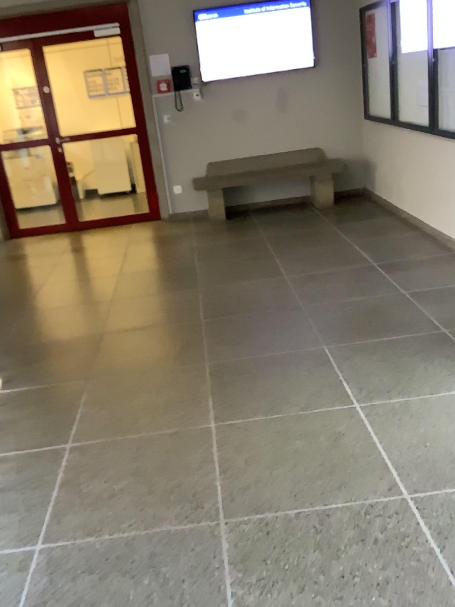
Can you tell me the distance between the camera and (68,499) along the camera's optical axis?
8.32 ft

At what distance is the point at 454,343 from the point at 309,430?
3.74ft

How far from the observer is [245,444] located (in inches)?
109

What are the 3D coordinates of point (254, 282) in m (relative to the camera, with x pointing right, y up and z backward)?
(0.21, 0.16, -4.82)

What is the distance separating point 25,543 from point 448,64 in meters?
4.12

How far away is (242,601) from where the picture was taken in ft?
6.44

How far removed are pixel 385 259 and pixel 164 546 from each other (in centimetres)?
331

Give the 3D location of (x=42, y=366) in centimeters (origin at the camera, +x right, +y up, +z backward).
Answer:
(-113, -39, -378)

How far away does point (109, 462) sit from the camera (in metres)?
2.76

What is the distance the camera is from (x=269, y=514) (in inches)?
91.6

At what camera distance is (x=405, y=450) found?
8.49ft

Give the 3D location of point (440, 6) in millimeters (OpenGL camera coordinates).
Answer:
(1535, 2143, -4487)

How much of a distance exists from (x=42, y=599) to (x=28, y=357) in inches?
81.3

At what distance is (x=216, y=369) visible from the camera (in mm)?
3496

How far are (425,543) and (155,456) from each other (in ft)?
3.89

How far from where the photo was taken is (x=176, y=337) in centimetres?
398

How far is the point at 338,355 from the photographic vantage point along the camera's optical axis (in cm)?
350
